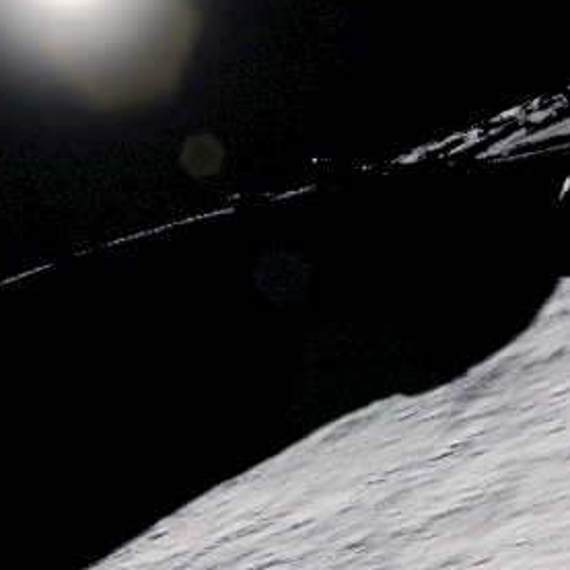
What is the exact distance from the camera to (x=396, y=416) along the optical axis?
38.2 m

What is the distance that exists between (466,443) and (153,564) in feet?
50.4

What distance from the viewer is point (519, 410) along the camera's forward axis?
104ft

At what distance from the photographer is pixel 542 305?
4827 centimetres

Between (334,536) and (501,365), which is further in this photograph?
(501,365)

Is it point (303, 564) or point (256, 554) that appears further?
point (256, 554)

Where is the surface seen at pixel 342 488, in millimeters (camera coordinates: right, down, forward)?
(2345, 8766, 30642)

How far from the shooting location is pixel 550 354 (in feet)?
126

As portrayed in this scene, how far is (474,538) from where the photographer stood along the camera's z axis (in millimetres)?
21249

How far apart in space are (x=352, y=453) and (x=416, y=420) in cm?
393

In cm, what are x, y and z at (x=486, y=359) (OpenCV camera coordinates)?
(1214, 425, 4240)

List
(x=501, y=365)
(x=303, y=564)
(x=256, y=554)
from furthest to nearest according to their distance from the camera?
(x=501, y=365) > (x=256, y=554) > (x=303, y=564)

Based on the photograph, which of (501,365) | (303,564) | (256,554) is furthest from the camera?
(501,365)

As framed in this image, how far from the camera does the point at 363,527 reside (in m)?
25.4

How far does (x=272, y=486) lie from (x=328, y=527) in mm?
8635

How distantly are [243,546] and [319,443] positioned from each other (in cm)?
1110

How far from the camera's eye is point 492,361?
41.4 m

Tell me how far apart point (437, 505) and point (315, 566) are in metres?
4.84

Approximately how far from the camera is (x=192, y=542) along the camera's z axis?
32.6m

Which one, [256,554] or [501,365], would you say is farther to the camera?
[501,365]

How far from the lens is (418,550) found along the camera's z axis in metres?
21.9

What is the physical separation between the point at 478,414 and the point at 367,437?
6.15 meters

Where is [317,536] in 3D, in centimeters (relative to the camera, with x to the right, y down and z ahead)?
(107, 932, 2647)
